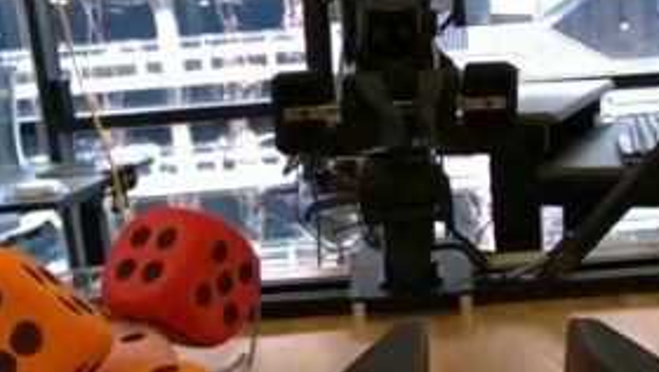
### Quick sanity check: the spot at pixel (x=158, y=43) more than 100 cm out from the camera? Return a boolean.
True

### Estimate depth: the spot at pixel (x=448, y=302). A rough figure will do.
Around 75 cm.

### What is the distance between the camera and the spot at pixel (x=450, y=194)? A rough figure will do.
The spot at pixel (x=450, y=194) sits about 75 cm away.

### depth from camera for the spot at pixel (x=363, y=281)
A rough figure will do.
79 cm or so.

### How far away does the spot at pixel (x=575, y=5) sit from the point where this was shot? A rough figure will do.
About 280 cm from the camera.

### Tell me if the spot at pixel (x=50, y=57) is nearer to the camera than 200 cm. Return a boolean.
False

